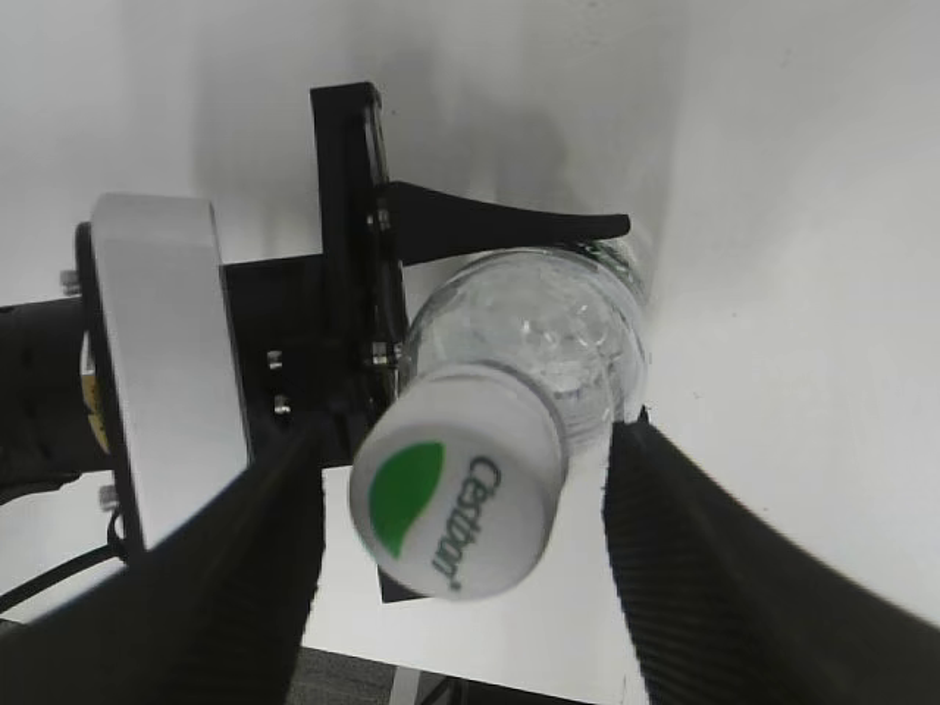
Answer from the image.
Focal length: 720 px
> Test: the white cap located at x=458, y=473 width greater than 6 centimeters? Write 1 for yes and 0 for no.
0
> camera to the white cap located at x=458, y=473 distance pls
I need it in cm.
10.6
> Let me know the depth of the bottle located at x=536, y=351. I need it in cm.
15.9
